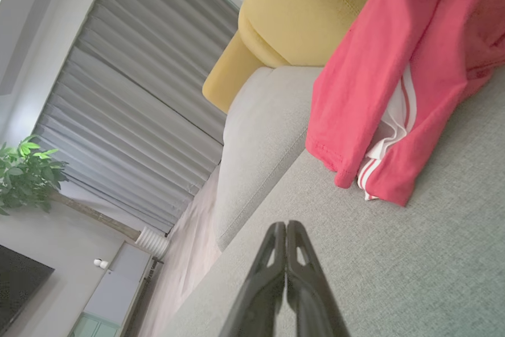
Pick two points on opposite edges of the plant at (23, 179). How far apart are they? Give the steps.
True size ≈ 69.9 cm
Opposite edges: (20, 141), (26, 207)
Size in the image = √((26 - 20)² + (207 - 141)²) = 66 px
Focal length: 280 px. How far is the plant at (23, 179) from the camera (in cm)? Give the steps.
Depth = focal length × true size / size in the image = 280 × 69.9 / 66 = 296.5 cm
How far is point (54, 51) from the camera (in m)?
2.995
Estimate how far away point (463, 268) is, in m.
0.154
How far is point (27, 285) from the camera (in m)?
2.306
